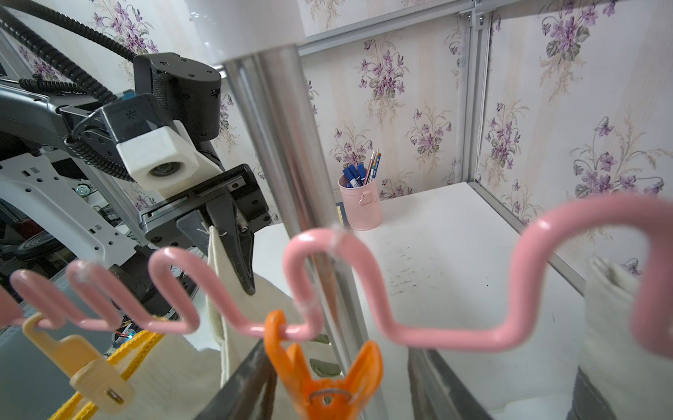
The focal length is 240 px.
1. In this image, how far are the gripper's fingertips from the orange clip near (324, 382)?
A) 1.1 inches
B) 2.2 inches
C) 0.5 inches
C
